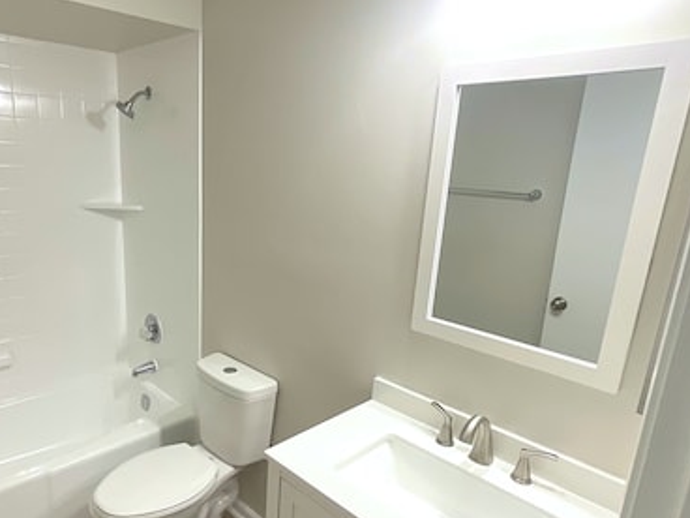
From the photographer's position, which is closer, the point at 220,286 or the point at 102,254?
the point at 220,286

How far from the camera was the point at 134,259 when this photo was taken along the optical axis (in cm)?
241

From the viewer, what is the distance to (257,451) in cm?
183

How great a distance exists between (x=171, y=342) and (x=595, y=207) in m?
1.85

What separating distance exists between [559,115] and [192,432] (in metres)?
1.89

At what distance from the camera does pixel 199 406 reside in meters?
1.89

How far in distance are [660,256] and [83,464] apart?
2029 millimetres

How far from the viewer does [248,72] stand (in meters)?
1.73

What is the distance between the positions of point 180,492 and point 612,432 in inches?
51.7

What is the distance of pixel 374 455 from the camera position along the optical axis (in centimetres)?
132

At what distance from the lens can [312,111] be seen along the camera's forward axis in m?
1.57

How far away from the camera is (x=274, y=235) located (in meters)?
1.74

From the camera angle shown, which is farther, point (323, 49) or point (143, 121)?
point (143, 121)

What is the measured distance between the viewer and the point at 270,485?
1.20m

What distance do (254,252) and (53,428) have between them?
5.01ft

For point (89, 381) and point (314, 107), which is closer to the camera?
point (314, 107)

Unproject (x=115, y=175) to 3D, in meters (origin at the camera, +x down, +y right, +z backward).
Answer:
(-0.44, -1.22, -2.38)

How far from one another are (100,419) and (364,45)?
224 centimetres

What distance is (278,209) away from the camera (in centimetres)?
171

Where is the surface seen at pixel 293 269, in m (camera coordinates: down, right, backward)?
(0.04, -0.20, -1.70)

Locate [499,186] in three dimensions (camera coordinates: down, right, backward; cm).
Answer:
(-18, 38, -134)

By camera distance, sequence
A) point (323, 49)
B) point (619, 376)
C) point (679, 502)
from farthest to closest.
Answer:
point (323, 49) > point (619, 376) > point (679, 502)

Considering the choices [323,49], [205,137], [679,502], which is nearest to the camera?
[679,502]
